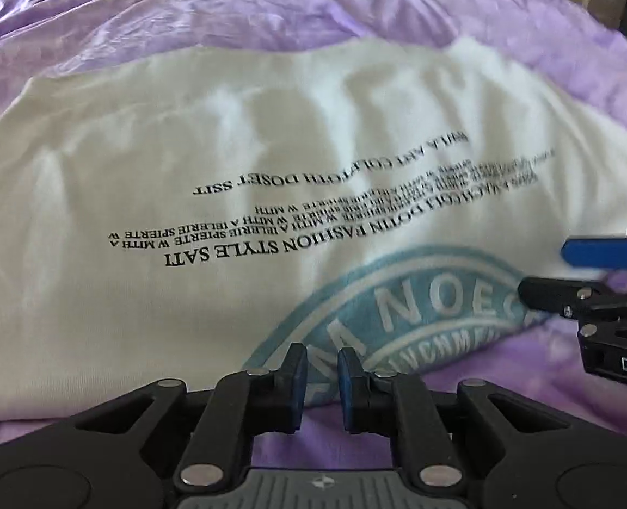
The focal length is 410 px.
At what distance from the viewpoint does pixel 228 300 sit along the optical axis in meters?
0.158

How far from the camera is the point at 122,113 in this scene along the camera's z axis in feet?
0.842

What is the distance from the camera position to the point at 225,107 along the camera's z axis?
262 mm

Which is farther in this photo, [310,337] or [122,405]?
[310,337]

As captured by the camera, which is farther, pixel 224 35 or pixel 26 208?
pixel 224 35

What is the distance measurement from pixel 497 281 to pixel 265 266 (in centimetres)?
10.7

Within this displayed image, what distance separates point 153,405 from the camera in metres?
0.081

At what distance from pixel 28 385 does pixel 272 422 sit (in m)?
0.105

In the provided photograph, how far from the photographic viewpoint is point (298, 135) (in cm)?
23.8

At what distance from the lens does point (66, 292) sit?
15.0cm

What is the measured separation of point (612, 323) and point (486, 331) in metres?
0.060

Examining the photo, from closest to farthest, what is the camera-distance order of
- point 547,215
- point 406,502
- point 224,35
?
point 406,502
point 547,215
point 224,35

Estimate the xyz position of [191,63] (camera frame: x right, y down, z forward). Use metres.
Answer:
(-0.110, -0.172, 0.325)

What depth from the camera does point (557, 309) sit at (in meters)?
0.156

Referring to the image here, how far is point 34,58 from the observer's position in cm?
34.3

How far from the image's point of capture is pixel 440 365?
15.6 cm

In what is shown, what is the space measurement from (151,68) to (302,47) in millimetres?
158

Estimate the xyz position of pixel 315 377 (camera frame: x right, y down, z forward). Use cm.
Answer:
(0.1, 4.5, 14.3)

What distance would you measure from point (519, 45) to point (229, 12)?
1.218 feet

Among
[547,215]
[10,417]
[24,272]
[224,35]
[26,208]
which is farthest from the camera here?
[224,35]

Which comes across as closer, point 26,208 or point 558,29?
point 26,208

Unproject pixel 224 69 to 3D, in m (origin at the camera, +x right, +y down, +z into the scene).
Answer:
(-0.079, -0.163, 0.325)

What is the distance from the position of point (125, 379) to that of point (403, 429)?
4.09 inches
